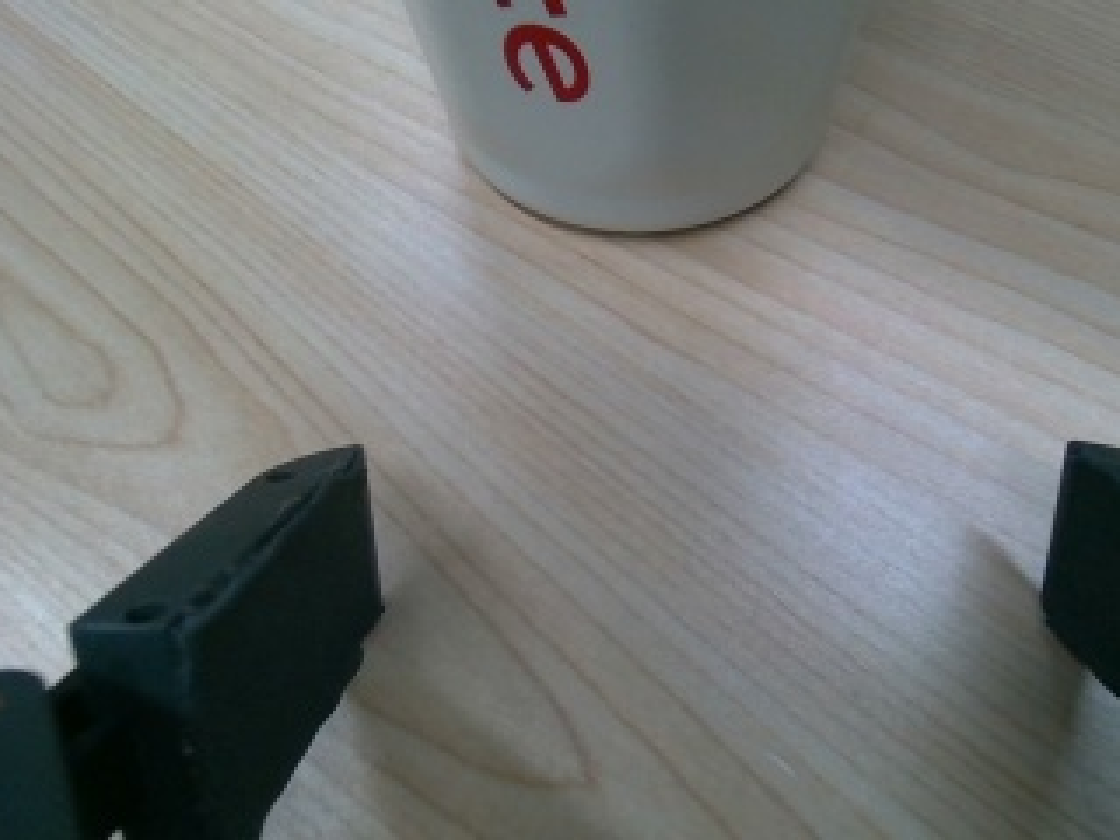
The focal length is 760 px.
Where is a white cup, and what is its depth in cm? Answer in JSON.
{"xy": [642, 106], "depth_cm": 9.9}
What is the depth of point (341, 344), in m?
0.114
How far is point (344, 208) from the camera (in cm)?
12.6
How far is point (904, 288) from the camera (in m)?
0.119
